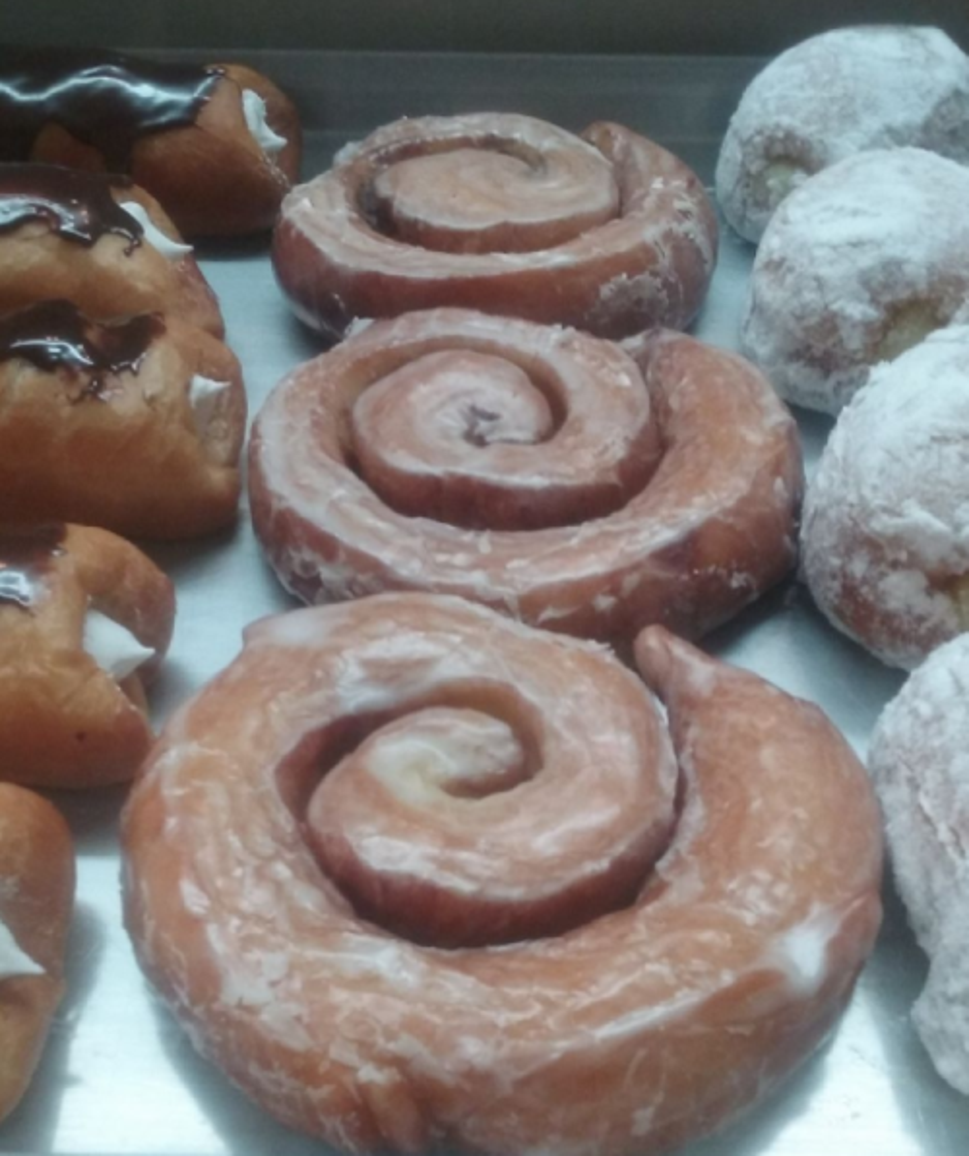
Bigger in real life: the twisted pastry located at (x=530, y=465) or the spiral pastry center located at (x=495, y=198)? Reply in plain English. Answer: The twisted pastry, at its longest.
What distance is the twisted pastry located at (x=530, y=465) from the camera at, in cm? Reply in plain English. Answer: Depth: 49.5 cm.
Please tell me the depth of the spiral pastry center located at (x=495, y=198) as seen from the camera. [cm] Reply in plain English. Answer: I'd say 57.4 cm.
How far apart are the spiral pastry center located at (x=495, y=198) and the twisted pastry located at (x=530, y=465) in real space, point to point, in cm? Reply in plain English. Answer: It comes to 10.6 cm.
